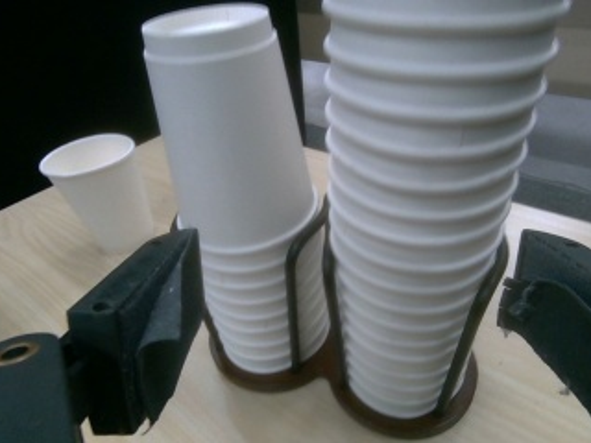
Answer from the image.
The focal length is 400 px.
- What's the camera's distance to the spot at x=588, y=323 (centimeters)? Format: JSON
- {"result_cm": 6.8}
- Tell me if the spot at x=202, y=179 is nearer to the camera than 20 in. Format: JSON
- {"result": true}
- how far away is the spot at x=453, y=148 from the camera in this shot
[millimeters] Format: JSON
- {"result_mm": 136}
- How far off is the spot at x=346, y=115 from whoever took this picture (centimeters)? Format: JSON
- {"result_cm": 15.2}
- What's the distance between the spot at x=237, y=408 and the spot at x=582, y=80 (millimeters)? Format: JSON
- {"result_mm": 1585}
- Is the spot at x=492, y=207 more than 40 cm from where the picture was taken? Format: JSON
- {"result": false}
